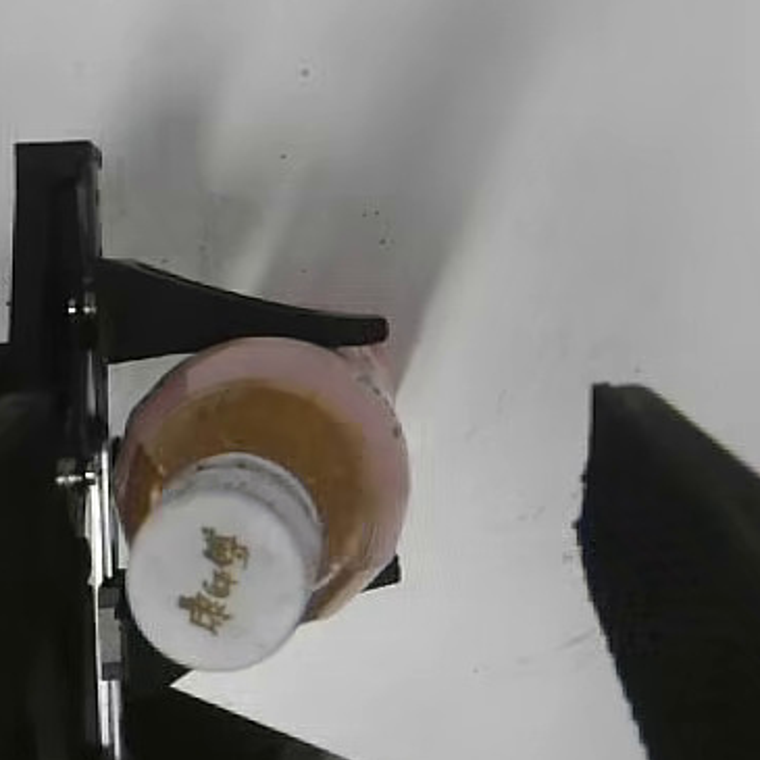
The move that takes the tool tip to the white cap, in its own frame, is 15 mm to the left, 34 mm down and 25 mm forward.
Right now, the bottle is 54 mm from the gripper tips.
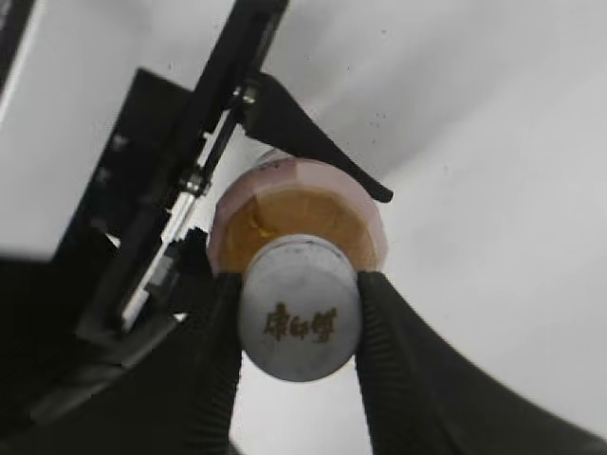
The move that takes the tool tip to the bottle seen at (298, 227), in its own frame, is 0 mm to the left, 13 mm up and 22 mm forward.
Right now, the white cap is 24 mm from the gripper tips.
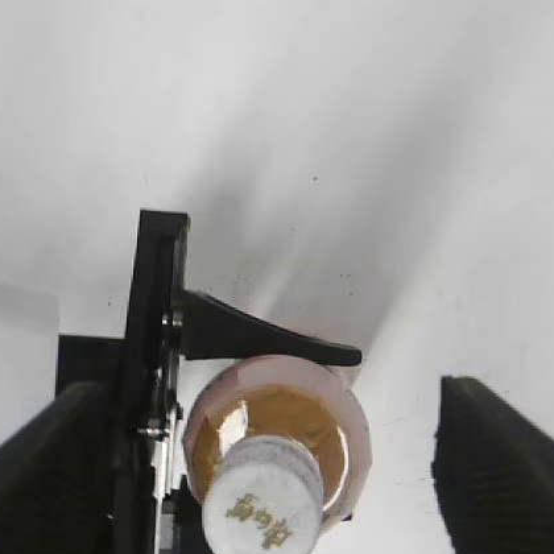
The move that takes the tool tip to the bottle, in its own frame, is 10 mm to the right, 35 mm down and 29 mm forward.
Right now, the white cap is 42 mm from the gripper tips.
